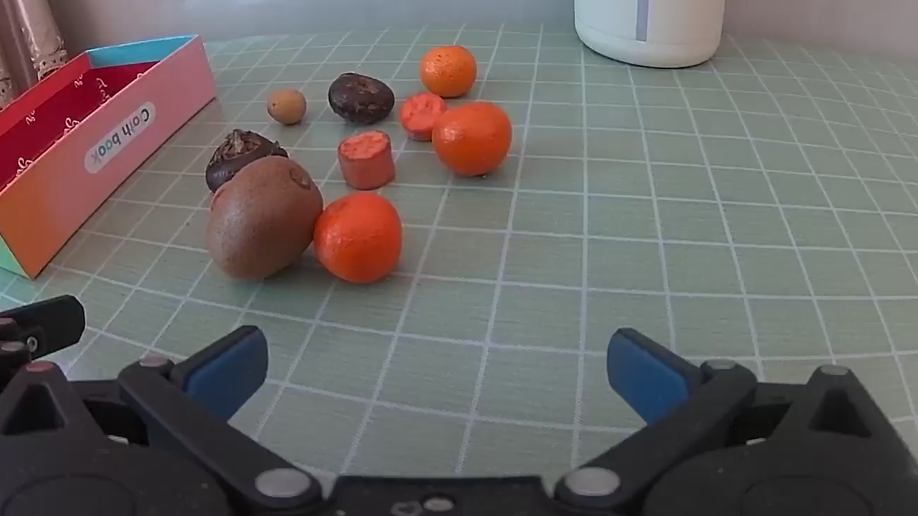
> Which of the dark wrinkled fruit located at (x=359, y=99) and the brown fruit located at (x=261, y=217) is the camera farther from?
The dark wrinkled fruit.
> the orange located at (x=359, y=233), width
39 millimetres.
